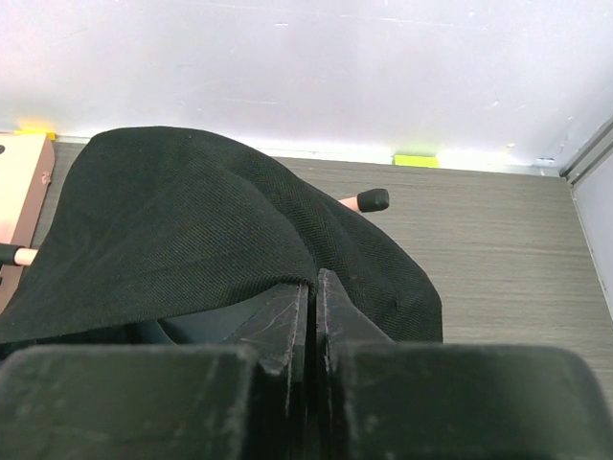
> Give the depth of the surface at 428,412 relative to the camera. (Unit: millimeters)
31 millimeters
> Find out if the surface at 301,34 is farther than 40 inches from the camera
No
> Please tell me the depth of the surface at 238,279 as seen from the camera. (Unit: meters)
0.145 meters
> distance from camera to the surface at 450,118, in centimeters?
62.9 centimeters
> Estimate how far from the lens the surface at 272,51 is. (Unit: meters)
0.545 meters
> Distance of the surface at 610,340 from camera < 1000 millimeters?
Yes
